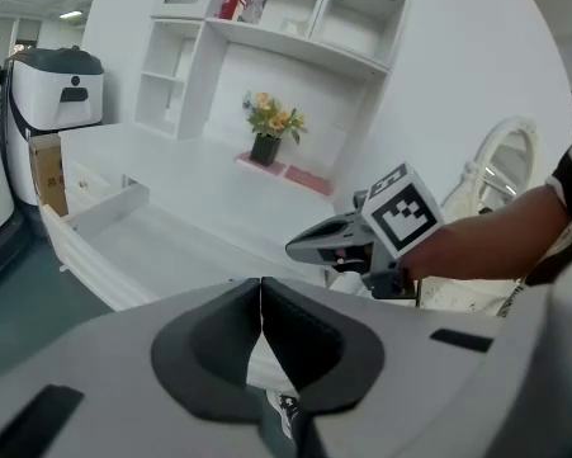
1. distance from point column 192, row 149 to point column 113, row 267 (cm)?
around 61.1 centimetres
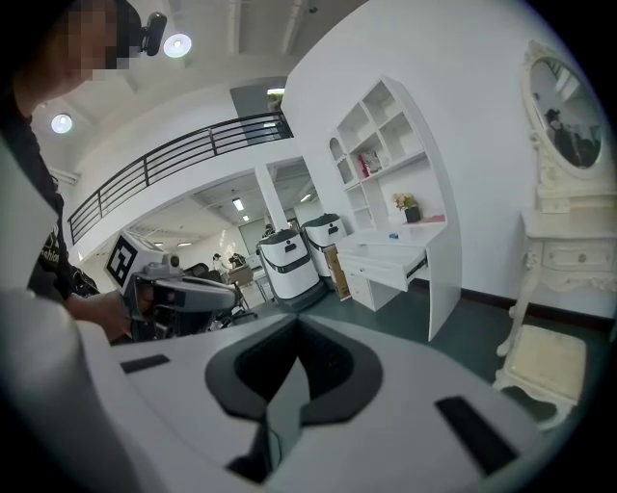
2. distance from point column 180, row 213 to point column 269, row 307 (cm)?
around 315.4 centimetres
